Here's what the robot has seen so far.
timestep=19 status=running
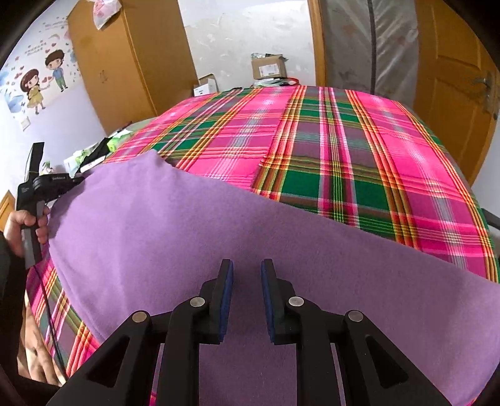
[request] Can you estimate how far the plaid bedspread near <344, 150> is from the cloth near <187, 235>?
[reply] Approx. 21.6 cm
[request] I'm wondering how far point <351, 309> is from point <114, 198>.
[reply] Approx. 28.7 cm
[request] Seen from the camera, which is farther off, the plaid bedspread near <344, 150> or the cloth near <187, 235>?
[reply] The plaid bedspread
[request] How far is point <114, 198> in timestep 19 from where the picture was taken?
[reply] Approx. 21.6 cm
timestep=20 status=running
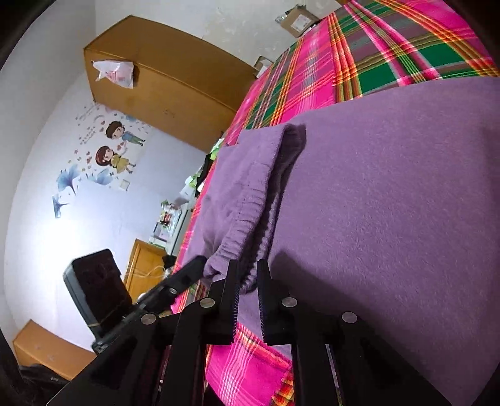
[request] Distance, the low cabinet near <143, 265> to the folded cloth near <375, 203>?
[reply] Approx. 175.9 cm
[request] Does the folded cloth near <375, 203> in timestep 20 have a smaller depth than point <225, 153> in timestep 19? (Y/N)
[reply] Y
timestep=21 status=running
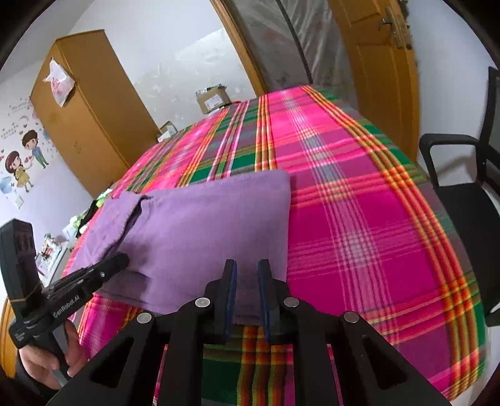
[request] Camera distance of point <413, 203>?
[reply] Approx. 12.7 cm
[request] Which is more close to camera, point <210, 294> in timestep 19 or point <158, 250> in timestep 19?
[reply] Point <210, 294> in timestep 19
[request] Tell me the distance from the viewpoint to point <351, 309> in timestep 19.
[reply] Approx. 9.9 cm
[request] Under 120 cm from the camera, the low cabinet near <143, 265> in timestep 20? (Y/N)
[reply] N
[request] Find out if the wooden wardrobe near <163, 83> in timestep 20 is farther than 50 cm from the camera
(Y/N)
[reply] Y
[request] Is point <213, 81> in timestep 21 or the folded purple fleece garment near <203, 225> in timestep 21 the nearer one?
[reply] The folded purple fleece garment near <203, 225> in timestep 21
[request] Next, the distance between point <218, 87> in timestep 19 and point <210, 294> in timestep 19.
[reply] Approx. 165.4 cm
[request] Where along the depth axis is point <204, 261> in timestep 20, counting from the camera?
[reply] Approx. 18.7 cm
